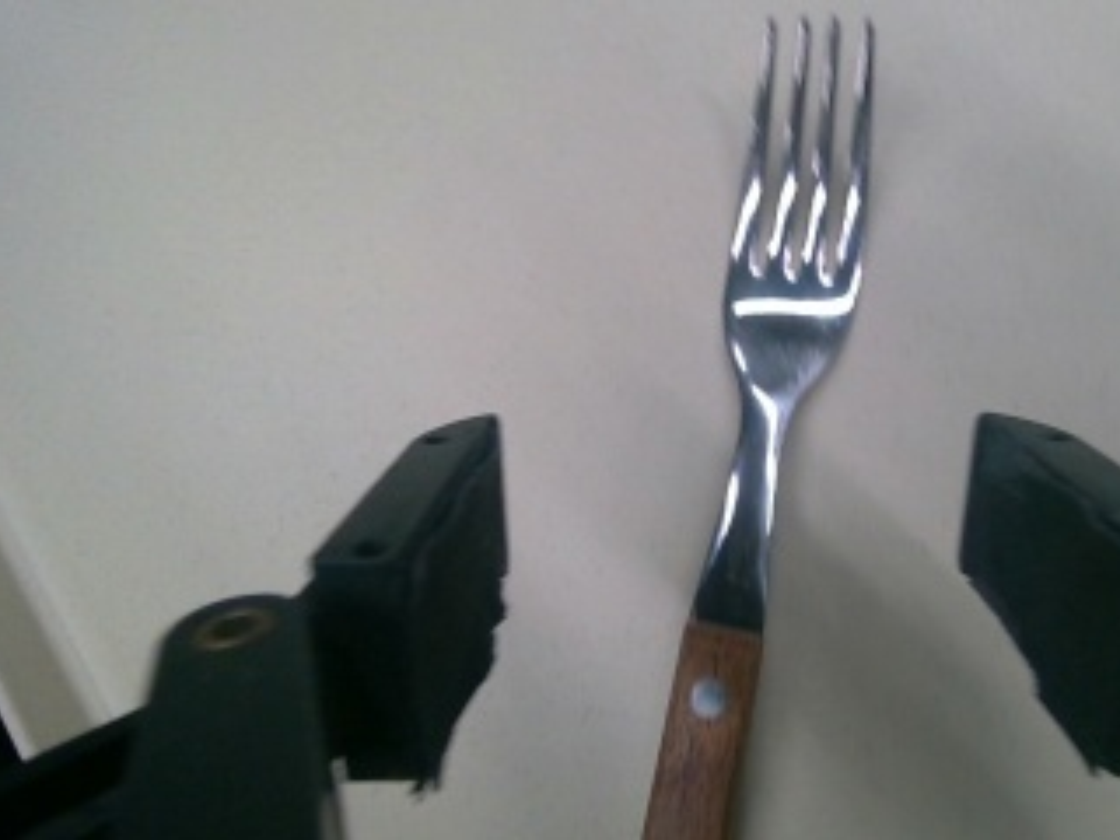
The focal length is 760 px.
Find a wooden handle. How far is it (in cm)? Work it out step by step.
Location: (708, 726)
Edges: (667, 729), (742, 744)
Size in the image = √((742 − 667)² + (744 − 729)²) = 76 px
True size ≈ 1.3 cm
Depth = focal length × true size / size in the image = 760 × 1.3 / 76 = 13.0 cm
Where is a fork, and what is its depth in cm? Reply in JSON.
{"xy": [796, 278], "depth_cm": 14.2}
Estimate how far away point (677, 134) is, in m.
0.153
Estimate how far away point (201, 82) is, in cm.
18.5
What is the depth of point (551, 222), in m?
0.157
